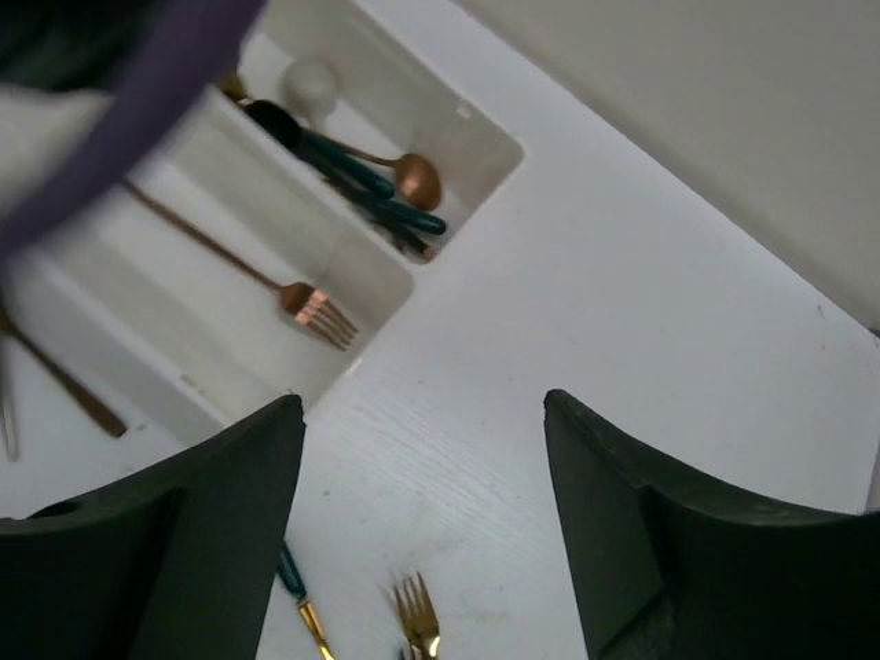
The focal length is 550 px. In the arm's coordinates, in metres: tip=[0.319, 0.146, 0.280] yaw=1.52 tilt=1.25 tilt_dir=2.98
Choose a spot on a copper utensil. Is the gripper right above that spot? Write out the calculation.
Copper utensil: at (417, 612)
Where the gripper would land: (327, 487)
Gap right in the picture ≈ 0.065 m
Gap up in the picture ≈ -0.083 m
Picture right, in the arm's axes = (cos(yaw), sin(yaw)) = (cos(1.52), sin(1.52)) = (0.051, 0.999)
Picture up, in the arm's axes = (-sin(yaw), cos(yaw)) = (-0.999, 0.051)
Move = gap right × picture right + gap up × picture up = 0.065 × (0.051, 0.999) + (-0.083) × (-0.999, 0.051) = (0.086, 0.061) m
Target = tip + move = (0.319, 0.146) + (0.086, 0.061) = (0.405, 0.207) m
Length of the move = √(0.086² + 0.061²) = 0.105 m
Lined up (within 0.02 m)? 0.105 ≥ 0.02, so no
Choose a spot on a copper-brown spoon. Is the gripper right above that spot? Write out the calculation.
Copper-brown spoon: at (92, 406)
Where the gripper would land: (327, 487)
Gap right in the picture ≈ -0.153 m
Gap up in the picture ≈ 0.046 m
Picture right, in the arm's axes = (cos(yaw), sin(yaw)) = (cos(1.52), sin(1.52)) = (0.051, 0.999)
Picture up, in the arm's axes = (-sin(yaw), cos(yaw)) = (-0.999, 0.051)
Move = gap right × picture right + gap up × picture up = -0.153 × (0.051, 0.999) + 0.046 × (-0.999, 0.051) = (-0.054, -0.151) m
Target = tip + move = (0.319, 0.146) + (-0.054, -0.151) = (0.265, -0.005) m
Length of the move = √((-0.054)² + (-0.151)²) = 0.160 m
Lined up (within 0.02 m)? 0.160 ≥ 0.02, so no
